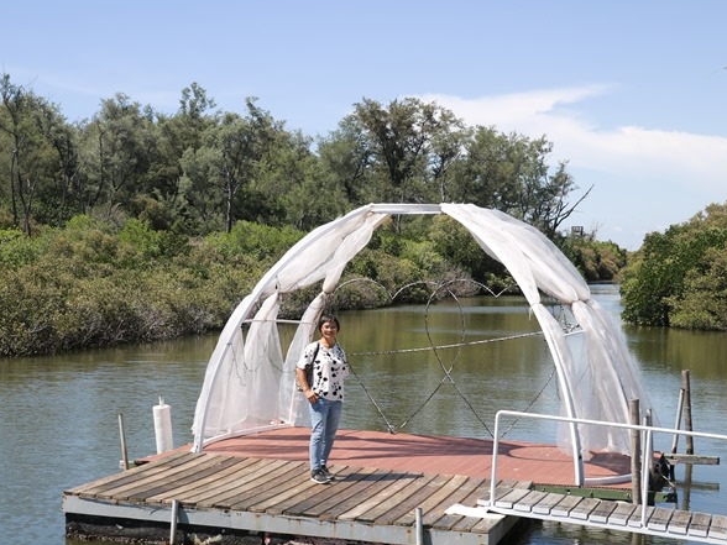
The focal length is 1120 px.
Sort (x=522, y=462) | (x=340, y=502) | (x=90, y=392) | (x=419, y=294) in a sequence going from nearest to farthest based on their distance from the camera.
(x=340, y=502), (x=522, y=462), (x=90, y=392), (x=419, y=294)

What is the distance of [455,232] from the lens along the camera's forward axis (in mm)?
69710

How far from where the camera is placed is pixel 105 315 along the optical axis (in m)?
33.0

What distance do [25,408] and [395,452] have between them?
9.33 metres

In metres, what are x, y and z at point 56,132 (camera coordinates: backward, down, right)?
(-66.55, -8.35, -18.34)

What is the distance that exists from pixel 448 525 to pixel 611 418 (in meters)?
3.73

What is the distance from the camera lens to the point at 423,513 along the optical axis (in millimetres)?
11450

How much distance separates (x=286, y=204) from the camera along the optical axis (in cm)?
7864

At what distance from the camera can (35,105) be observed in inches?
2589

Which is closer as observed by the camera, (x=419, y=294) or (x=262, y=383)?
(x=262, y=383)

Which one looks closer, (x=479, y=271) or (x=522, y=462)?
(x=522, y=462)

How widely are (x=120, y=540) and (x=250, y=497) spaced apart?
57.9 inches

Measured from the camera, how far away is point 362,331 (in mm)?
40830

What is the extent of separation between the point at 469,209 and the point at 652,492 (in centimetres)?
425

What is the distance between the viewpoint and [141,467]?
43.7ft

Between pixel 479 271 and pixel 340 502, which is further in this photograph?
pixel 479 271

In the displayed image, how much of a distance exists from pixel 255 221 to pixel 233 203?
6.80ft

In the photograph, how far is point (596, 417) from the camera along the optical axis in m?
13.9

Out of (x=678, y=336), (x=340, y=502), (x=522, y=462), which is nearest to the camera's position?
(x=340, y=502)

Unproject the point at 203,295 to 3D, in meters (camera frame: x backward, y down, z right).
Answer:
(-39.60, 0.83, -5.66)

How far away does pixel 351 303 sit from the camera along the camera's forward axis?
5317 centimetres

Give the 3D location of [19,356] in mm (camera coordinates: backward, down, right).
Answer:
(-29659, 2244, -9192)

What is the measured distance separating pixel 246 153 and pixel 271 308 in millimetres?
58640
